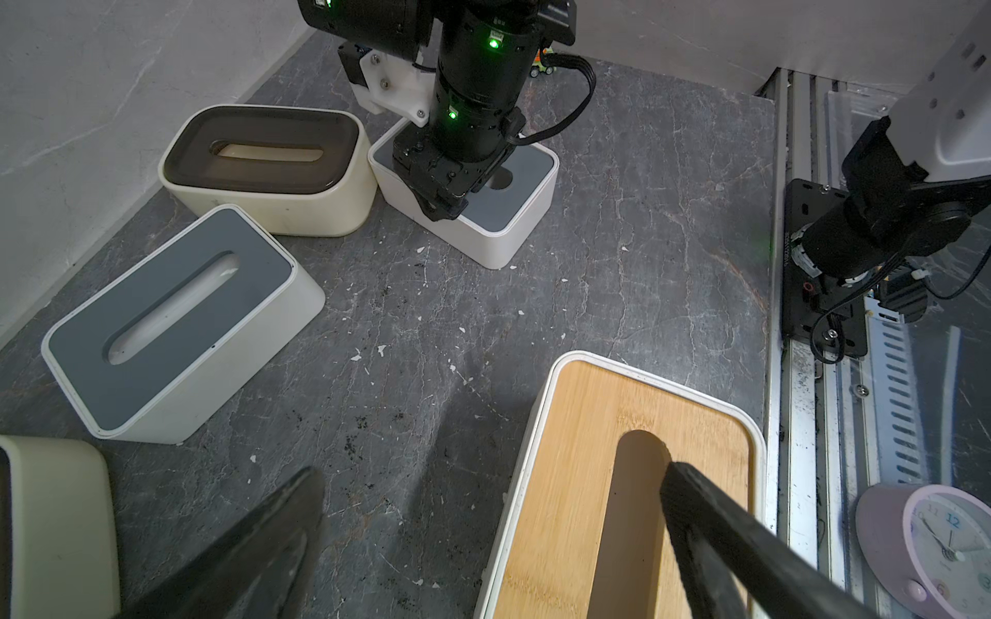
Operator: How much do the fingers need to go left or right to get in line with the tan-lidded tissue box near column 579, row 483, in cm? Roughly is fine.
Robot: 5 right
Operator: How far is the tan-lidded tissue box near column 579, row 483 beyond where the jaws currently end, along the gripper axis, in cm? Roughly is fine. Just the number.
Robot: 6
